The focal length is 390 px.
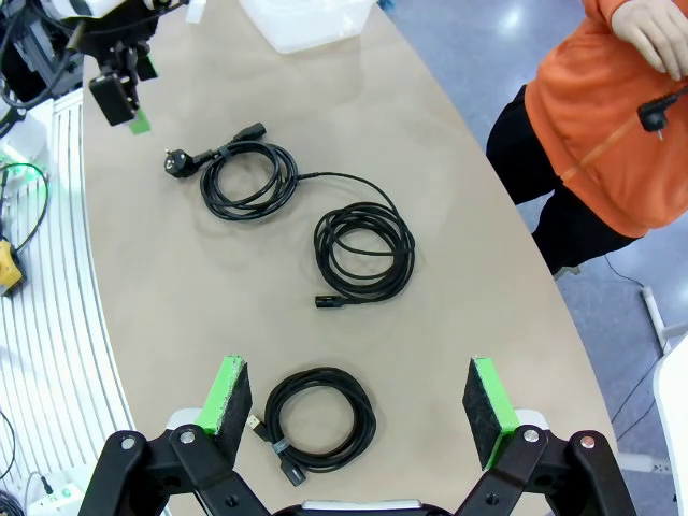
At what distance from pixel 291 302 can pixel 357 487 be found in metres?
0.239

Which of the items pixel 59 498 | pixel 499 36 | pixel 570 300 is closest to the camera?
pixel 59 498

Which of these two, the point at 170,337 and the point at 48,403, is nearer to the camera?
the point at 170,337

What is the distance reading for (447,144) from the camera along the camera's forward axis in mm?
569

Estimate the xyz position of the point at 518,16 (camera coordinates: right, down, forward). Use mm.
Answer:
(1188, -1735, 2120)

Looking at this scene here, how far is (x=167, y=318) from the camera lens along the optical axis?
45.0cm

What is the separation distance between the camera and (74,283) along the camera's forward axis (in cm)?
58.9

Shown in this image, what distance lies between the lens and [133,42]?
11.58 inches

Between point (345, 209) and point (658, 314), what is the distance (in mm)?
1797

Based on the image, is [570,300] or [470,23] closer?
[570,300]

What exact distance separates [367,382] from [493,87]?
1925mm

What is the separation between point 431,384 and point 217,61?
60.8cm

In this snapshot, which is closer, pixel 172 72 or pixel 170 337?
pixel 170 337

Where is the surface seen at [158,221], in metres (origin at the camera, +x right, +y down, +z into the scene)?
(-0.256, -0.062, 0.487)

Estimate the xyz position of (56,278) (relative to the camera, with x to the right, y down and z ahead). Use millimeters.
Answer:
(-543, 21, 588)

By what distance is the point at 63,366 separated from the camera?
54.4cm

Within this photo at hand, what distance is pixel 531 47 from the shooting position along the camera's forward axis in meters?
2.018

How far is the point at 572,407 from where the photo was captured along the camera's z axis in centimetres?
46.1

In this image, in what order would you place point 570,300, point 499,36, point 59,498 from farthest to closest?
point 499,36, point 570,300, point 59,498

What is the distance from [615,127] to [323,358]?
540 mm

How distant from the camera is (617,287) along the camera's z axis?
1.517 metres

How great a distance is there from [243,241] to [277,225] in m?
0.049

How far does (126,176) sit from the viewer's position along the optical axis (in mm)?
503
